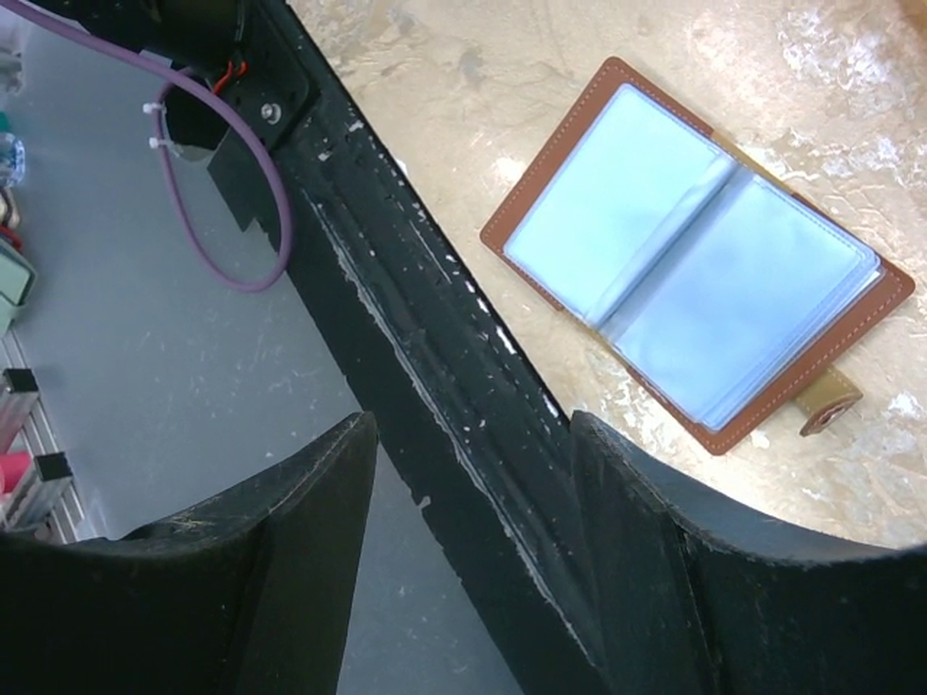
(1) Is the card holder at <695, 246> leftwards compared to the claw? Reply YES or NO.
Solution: NO.
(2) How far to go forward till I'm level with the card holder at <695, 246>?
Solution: 4.4 in.
